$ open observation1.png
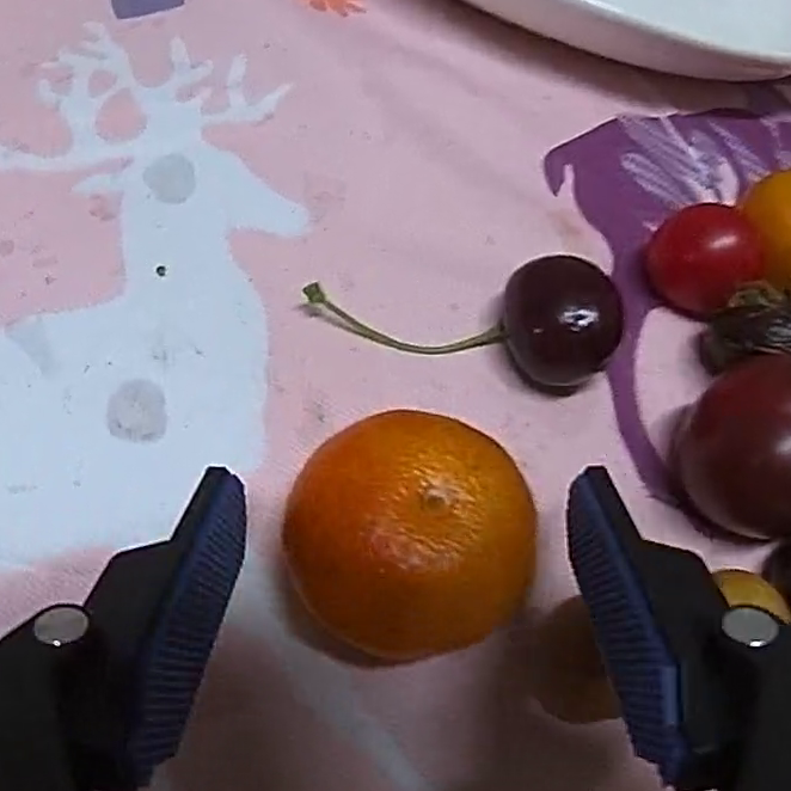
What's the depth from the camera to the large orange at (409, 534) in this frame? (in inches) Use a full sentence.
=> From the viewpoint of this photo, the large orange at (409, 534) is 4.3 in away.
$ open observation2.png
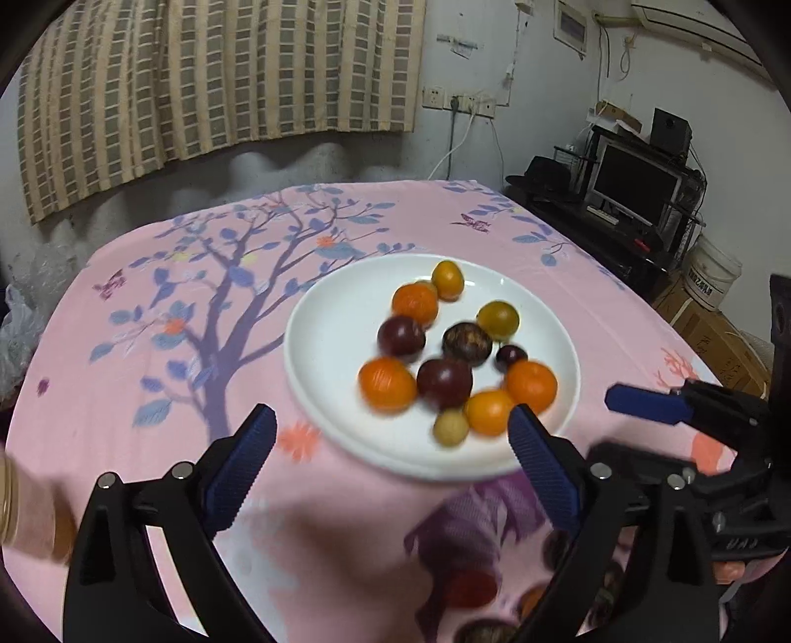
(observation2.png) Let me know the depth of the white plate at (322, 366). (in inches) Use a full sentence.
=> Looking through the camera, the white plate at (322, 366) is about 9.6 in away.
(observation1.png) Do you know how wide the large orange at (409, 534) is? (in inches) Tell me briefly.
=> For the large orange at (409, 534), the width is 1.7 in.
